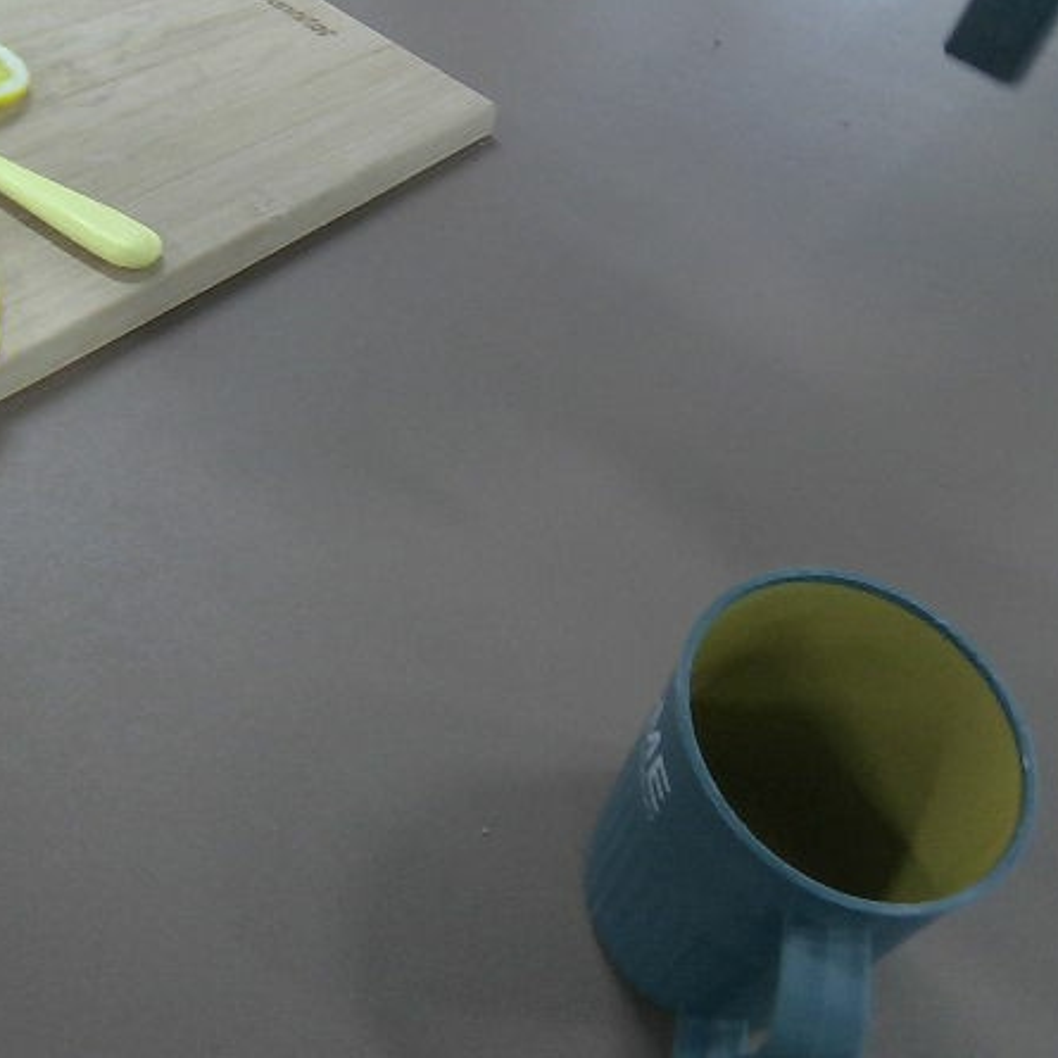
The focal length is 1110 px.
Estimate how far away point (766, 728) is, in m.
0.307
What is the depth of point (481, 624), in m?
0.350
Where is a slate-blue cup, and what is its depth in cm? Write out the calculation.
Location: (826, 790)
Opposite edges: (647, 995), (949, 628)
Apparent size = √((949 − 647)² + (995 − 628)²) = 475 px
Real size ≈ 11.9 cm
Distance = focal length × real size ÷ apparent size = 1110 × 11.9 ÷ 475 = 27.8 cm
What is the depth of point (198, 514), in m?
0.353
